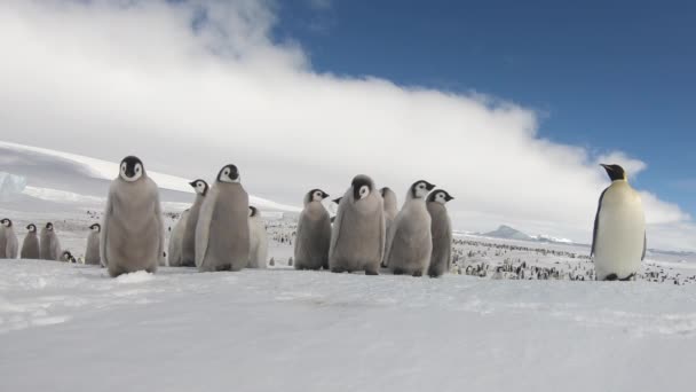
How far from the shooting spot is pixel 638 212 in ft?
24.0

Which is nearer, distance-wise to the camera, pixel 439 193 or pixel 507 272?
pixel 439 193

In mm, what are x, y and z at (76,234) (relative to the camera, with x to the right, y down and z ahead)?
(-15269, 2154, 30578)

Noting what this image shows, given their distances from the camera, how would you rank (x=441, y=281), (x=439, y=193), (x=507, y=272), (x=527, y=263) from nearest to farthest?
1. (x=441, y=281)
2. (x=439, y=193)
3. (x=507, y=272)
4. (x=527, y=263)

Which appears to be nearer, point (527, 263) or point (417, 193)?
point (417, 193)

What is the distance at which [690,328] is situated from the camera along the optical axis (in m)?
3.18

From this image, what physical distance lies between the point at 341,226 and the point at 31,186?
78.0 meters

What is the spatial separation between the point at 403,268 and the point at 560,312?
172 inches

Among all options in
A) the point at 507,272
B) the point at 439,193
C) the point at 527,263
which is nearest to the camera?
the point at 439,193

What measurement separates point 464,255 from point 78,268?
36.2m

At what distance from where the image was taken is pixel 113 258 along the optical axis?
249 inches

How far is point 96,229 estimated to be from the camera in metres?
13.7

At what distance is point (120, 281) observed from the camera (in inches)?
217

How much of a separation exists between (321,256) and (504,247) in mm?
54124

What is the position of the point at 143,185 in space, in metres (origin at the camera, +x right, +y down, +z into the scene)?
(-2.39, -0.13, 6.36)

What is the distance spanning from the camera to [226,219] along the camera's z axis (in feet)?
23.5

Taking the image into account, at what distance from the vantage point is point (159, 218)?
662 cm

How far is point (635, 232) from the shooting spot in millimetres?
7281

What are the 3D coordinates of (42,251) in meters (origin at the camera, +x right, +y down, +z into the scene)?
(-8.41, 1.53, 15.02)

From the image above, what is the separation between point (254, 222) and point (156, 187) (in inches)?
153

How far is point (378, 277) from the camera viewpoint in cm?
618

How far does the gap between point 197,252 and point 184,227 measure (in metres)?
2.66
